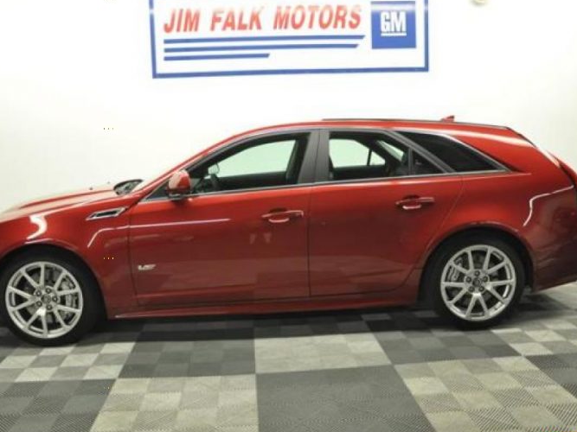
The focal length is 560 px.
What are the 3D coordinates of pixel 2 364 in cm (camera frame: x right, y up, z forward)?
(-172, -89, 331)

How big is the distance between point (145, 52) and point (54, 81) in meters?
1.00

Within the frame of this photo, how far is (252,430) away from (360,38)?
447 centimetres

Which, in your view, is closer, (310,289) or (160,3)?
(310,289)

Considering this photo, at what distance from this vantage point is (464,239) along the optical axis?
363 centimetres

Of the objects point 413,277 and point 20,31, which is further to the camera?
point 20,31

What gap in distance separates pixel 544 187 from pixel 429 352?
1342 millimetres

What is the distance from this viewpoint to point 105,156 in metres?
5.89

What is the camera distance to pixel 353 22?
5783 millimetres

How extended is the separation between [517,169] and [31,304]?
3.29 metres

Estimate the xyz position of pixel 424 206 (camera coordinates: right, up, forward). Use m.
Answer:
(0.87, 0.06, 3.58)

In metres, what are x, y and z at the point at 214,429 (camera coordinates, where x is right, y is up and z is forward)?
(-0.34, -0.96, 2.49)

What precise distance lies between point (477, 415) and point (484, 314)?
3.99 feet

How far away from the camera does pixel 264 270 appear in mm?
3544

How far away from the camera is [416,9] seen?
5.87 meters

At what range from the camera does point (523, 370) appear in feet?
10.0

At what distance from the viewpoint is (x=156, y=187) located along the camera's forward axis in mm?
3564

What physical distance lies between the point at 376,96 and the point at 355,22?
2.59 feet

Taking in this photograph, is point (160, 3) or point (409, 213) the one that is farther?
point (160, 3)

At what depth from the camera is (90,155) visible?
5869mm

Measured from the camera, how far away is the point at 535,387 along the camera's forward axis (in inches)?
112
